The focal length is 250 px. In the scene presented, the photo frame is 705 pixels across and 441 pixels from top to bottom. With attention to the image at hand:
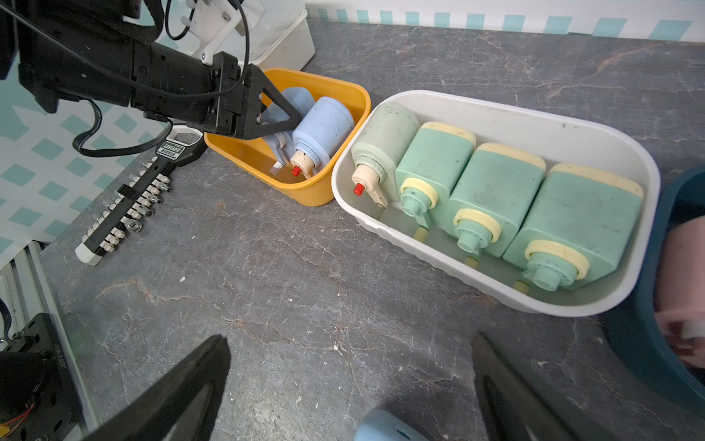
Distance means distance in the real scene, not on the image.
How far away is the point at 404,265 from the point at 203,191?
0.352 metres

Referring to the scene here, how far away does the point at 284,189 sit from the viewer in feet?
0.942

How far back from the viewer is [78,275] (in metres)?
0.407

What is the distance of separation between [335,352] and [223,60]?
0.930 ft

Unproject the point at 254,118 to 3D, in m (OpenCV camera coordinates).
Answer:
(-0.098, -0.094, 0.262)

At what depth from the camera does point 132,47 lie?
0.676 ft

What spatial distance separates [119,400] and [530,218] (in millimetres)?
459

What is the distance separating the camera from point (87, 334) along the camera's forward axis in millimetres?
345

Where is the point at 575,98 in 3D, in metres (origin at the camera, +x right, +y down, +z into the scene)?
(0.281, -0.132, 0.302)

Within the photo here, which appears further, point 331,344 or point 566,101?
point 566,101

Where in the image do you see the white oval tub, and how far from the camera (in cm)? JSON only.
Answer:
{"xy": [515, 124], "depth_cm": 24.9}

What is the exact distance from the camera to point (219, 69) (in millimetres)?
238

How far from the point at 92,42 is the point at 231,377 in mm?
305

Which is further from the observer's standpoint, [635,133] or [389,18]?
[389,18]

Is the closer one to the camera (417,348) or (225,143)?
(417,348)

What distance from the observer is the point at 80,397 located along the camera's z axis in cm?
30.5

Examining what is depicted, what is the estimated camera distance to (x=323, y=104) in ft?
0.931

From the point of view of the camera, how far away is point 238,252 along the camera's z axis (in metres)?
0.338
